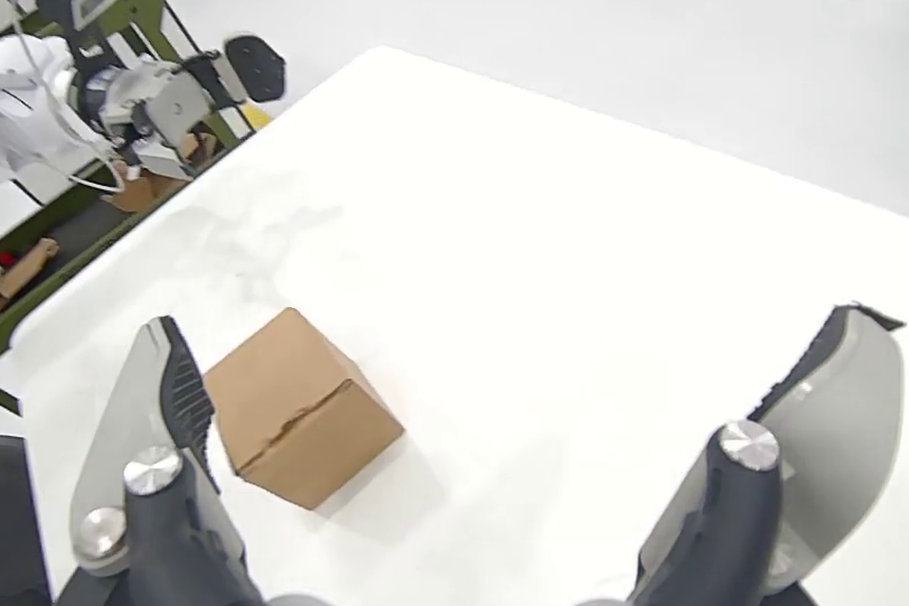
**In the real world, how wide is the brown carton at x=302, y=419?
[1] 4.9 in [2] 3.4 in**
[2] 3.4 in

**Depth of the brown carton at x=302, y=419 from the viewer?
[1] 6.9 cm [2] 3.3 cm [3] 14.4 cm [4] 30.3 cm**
[4] 30.3 cm

